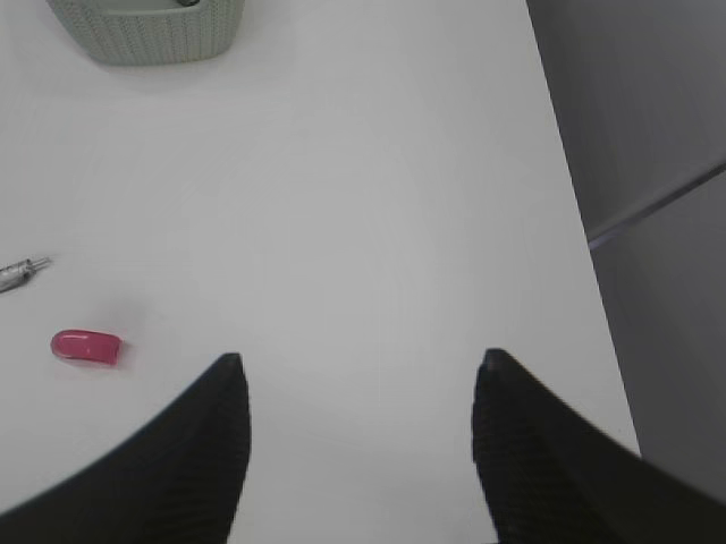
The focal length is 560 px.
For this image, determine the depth of pixel [163, 178]. Use mm. 440
Length of the straight line joining the pink sharpener at pixel [87, 346] and pixel [127, 428] (mm)? 65
What is the Euclidean distance between pixel [431, 303] and pixel [562, 520] (mm)? 372
